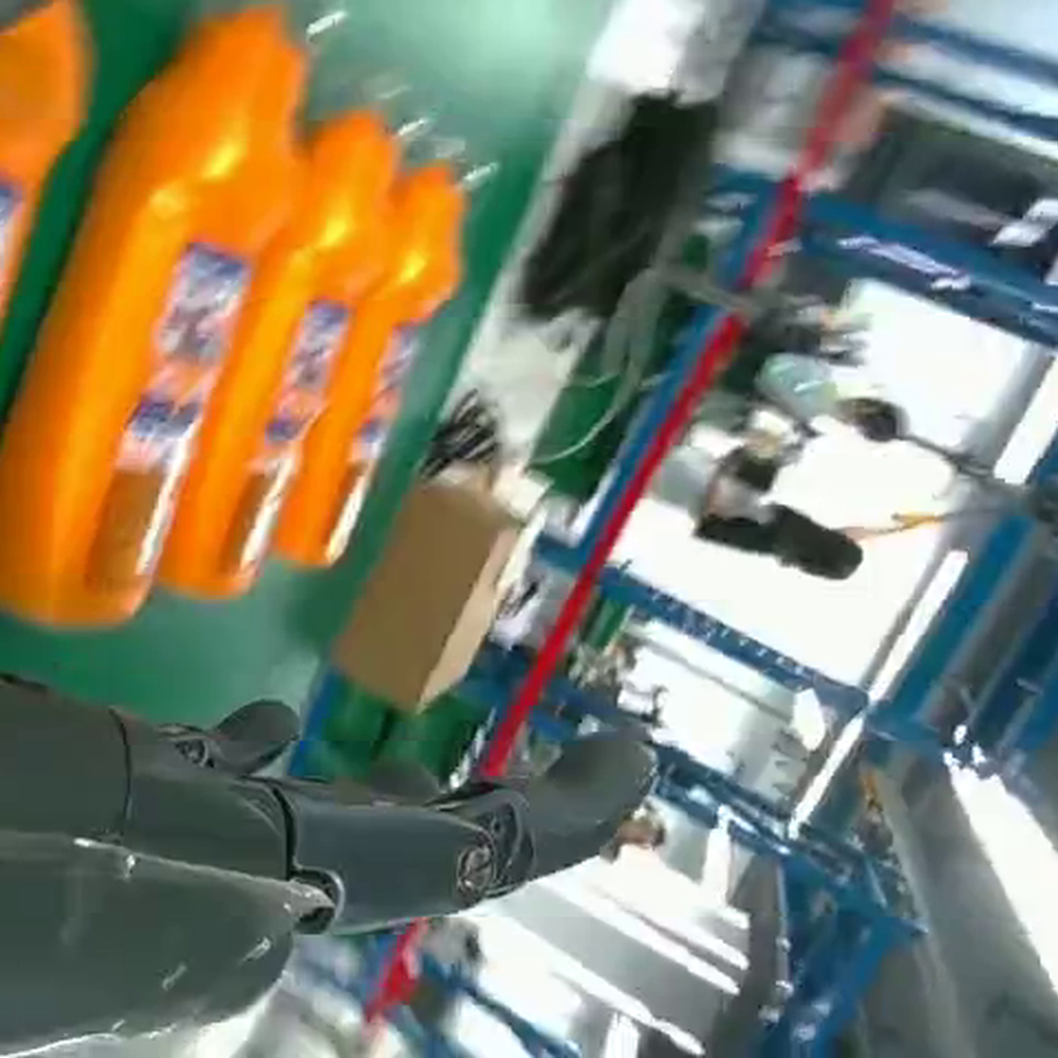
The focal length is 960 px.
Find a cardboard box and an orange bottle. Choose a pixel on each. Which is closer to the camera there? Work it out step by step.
Cardboard box: at (406, 644), depth ≈ 103.6 cm
Orange bottle: at (199, 175), depth ≈ 38.4 cm
Comparison: 38.4 < 103.6
Closer to the camera: orange bottle
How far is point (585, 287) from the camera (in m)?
1.017
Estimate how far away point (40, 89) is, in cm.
28.3
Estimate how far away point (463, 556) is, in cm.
102.4
